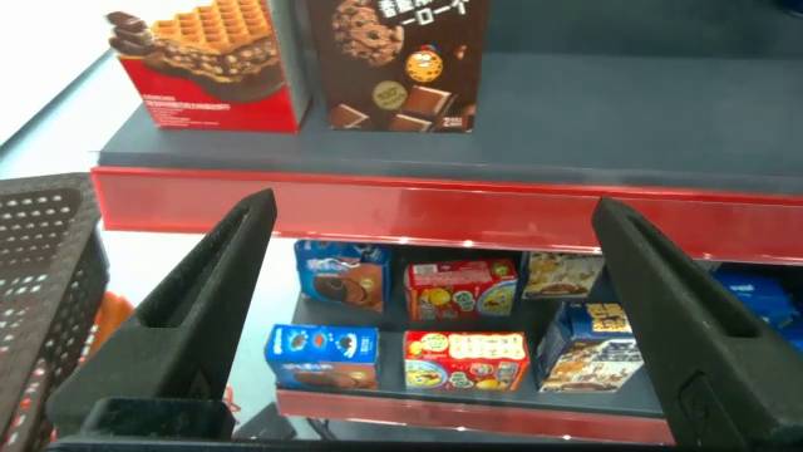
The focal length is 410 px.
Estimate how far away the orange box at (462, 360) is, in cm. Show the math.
Physical size ≈ 14.9 cm
Endpoints: (405, 360), (528, 361)
Size in the image = √((528 - 405)² + (361 - 360)²) = 123 px
Depth = focal length · physical size / size in the image = 410 · 14.9 / 123 = 49.7 cm
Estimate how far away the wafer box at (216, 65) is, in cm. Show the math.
Physical size ≈ 10.1 cm
Endpoints: (123, 65), (301, 65)
Size in the image = 301 - 123 = 178 px
Depth = focal length · physical size / size in the image = 410 · 10.1 / 178 = 23.3 cm
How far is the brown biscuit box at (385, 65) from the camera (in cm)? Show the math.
Physical size ≈ 8.8 cm
Endpoints: (320, 65), (481, 65)
Size in the image = 481 - 320 = 161 px
Depth = focal length · physical size / size in the image = 410 · 8.8 / 161 = 22.4 cm
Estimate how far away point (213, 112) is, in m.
0.252
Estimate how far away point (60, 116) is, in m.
1.934
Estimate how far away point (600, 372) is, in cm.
49.4
